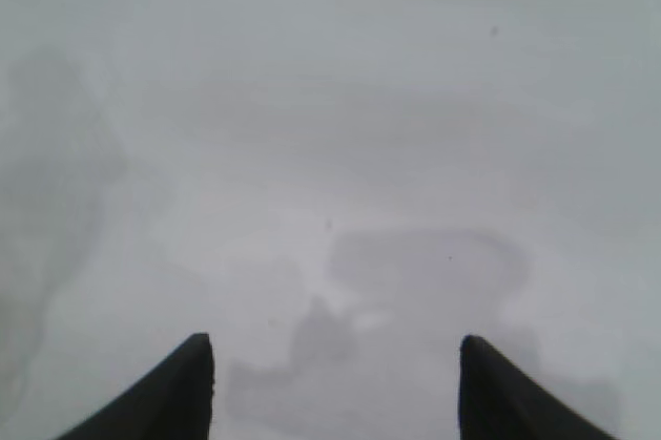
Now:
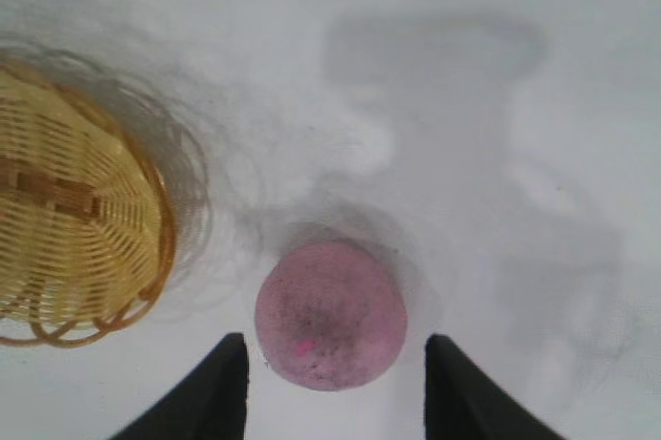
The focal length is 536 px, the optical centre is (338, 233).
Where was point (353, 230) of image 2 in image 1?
out of view
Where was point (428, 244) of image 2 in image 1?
out of view
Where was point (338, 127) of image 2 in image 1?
out of view
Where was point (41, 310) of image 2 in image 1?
out of view
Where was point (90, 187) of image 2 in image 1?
out of view
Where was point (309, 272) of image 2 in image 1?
out of view
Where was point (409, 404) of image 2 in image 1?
out of view
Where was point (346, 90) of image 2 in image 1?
[316, 431]
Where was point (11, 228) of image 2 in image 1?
out of view
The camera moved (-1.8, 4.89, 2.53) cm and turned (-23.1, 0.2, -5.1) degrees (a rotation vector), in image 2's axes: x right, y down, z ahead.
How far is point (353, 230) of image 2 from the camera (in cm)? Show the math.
In image 1: out of view, so can't triangulate
Depth by eye ≈ 24.9 cm
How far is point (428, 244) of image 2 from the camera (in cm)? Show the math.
In image 1: out of view, so can't triangulate
Depth by eye ≈ 24.6 cm
